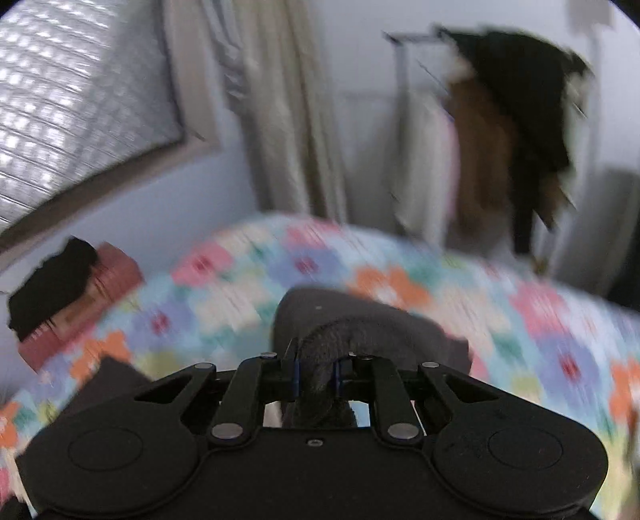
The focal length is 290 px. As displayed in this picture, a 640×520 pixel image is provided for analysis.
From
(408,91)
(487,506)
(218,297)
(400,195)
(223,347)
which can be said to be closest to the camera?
(487,506)

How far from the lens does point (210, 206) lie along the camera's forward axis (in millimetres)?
1159

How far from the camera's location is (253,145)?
1214 millimetres

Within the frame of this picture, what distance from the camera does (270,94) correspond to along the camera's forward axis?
0.885 meters

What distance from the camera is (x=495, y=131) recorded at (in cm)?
61.1

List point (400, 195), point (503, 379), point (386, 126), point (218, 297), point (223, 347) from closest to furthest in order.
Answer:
point (503, 379) < point (223, 347) < point (218, 297) < point (400, 195) < point (386, 126)

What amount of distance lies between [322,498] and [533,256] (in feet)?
3.223

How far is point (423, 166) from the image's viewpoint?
73.7 centimetres

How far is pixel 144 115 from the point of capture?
2.445 feet

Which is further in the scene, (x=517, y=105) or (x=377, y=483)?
(x=517, y=105)

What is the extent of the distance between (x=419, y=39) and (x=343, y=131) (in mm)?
601

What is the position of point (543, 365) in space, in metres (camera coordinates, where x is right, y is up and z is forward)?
(0.368, -0.140, 0.360)

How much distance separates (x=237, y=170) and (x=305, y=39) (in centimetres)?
63.6

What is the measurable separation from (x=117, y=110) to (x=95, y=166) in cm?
19.2

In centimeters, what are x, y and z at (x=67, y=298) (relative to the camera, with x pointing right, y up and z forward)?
(-58.9, -4.7, 53.2)

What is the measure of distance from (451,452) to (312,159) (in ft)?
3.808

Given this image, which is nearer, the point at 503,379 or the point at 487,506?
the point at 487,506

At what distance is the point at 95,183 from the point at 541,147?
1.286 metres

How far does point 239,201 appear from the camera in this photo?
1283mm

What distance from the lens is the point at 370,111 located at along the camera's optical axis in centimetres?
108.5

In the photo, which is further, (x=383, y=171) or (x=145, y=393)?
(x=383, y=171)

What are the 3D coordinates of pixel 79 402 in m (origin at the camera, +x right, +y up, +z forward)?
(-0.422, -0.222, 0.378)

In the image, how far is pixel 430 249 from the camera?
2.104ft
